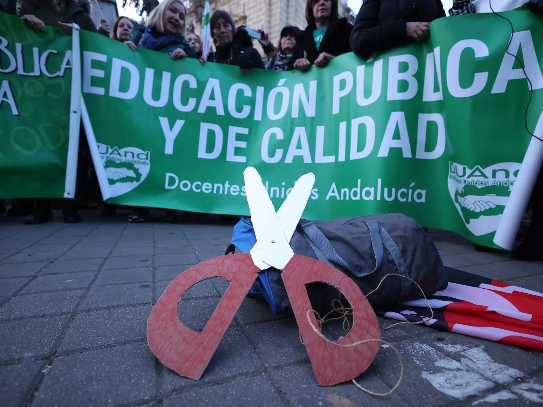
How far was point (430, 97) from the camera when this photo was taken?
2.25 metres

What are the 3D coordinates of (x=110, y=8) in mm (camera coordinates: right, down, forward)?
(-3314, -4030, 6160)

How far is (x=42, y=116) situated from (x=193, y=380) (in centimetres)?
297

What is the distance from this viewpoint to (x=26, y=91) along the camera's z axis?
264 centimetres

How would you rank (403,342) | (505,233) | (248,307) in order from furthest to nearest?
1. (505,233)
2. (248,307)
3. (403,342)

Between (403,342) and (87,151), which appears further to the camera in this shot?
(87,151)

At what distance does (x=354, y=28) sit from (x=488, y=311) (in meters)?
2.31

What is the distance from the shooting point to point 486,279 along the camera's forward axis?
1473mm

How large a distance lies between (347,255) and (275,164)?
6.19 ft

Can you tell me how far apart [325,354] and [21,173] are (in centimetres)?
308

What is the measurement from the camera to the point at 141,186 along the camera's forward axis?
9.57 ft

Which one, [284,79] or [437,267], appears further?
[284,79]

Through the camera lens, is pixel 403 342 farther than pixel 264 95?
No

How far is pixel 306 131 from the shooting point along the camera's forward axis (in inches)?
110

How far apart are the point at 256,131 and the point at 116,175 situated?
142 cm

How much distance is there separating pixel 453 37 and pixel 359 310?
7.23ft

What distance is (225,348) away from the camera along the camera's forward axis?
89 cm

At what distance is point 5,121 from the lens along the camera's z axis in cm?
259

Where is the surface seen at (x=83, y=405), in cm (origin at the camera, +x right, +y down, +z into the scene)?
(-41, 44, 66)

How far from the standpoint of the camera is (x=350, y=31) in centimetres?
289

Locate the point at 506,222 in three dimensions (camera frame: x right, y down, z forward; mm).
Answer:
(1517, 122, 1889)

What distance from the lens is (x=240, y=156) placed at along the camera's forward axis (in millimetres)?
2999

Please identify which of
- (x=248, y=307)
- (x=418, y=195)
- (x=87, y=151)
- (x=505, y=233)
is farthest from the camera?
(x=87, y=151)
